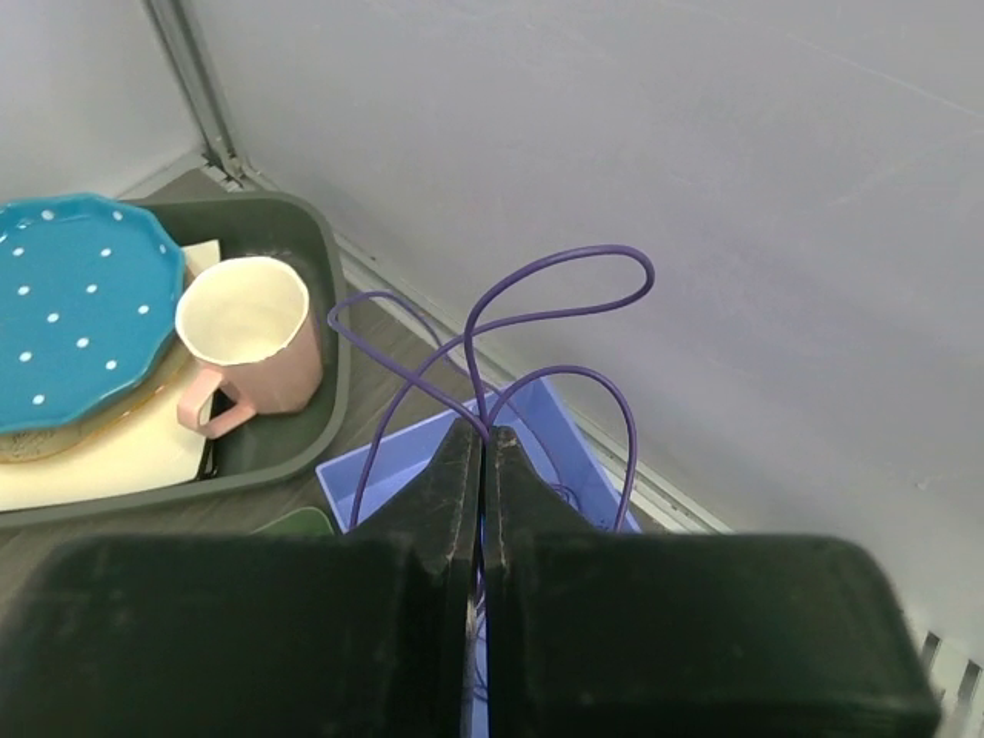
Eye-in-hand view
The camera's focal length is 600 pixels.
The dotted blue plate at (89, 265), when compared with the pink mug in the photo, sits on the left.
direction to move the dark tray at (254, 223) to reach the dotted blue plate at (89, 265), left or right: left
